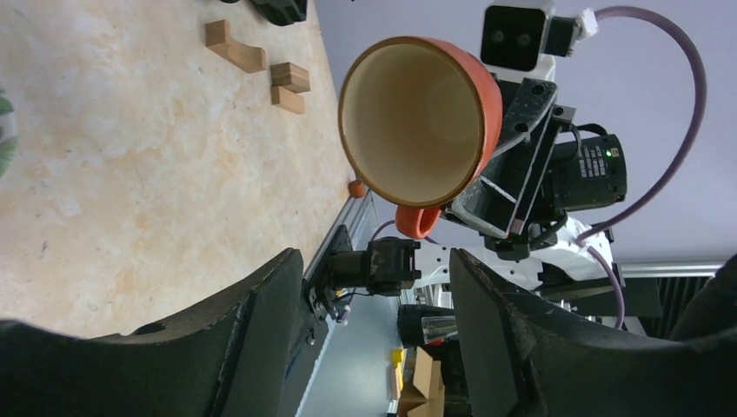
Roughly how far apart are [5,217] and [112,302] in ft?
0.287

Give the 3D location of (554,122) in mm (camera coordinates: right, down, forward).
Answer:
(118, -56, 244)

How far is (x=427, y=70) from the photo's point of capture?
5.70 inches

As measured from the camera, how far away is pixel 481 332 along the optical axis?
0.105m

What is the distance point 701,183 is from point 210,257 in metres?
0.872

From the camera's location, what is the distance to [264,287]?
99 mm

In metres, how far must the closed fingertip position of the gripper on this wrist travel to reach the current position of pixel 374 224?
0.776

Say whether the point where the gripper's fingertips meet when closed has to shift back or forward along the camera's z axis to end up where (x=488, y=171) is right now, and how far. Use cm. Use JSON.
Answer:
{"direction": "forward", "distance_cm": 6.9}

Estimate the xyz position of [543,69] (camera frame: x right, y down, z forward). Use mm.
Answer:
(119, -98, 262)

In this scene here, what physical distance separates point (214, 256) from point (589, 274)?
47.6cm

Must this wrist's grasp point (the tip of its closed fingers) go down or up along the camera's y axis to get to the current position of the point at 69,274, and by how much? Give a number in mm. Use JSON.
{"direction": "down", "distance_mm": 24}

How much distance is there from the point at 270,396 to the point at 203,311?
0.036m

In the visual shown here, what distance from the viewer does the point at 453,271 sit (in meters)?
0.139

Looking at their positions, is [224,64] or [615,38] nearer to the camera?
[224,64]

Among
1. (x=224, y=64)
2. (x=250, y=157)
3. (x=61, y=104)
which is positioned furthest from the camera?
(x=250, y=157)

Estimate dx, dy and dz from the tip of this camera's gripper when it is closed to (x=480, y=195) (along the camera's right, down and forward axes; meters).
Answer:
(0.061, -0.027, 0.068)

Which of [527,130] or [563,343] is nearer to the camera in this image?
[563,343]

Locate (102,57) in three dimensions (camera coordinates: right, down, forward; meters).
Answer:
(-0.203, -0.112, 0.276)

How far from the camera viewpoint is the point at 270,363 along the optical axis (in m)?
0.103

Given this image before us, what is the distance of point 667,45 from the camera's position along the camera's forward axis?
0.618 m

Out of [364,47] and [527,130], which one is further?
[364,47]

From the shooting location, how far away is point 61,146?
245mm

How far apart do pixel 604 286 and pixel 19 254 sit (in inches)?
23.90

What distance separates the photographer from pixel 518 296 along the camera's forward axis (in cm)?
9.4

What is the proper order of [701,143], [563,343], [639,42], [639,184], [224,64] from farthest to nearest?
[639,184], [701,143], [639,42], [224,64], [563,343]

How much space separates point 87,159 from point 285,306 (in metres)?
0.233

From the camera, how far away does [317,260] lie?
60.0cm
